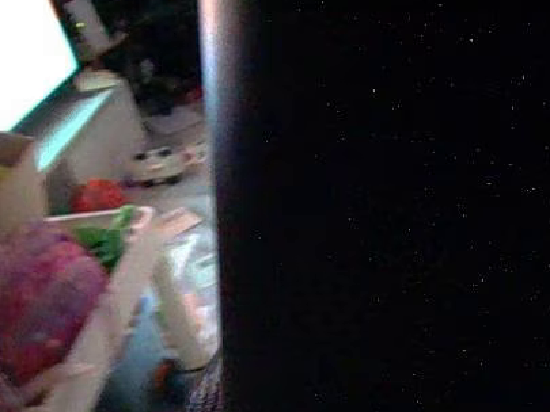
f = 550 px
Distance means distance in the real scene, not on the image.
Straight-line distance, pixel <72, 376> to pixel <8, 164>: 412 mm.
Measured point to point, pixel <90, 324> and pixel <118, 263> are 145 mm apart.
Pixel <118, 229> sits 944 mm from the camera.
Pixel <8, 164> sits 947 mm from the camera.
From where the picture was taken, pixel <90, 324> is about 790 mm away.
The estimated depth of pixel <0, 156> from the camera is 949 mm.
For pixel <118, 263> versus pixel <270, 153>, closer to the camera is pixel <270, 153>.
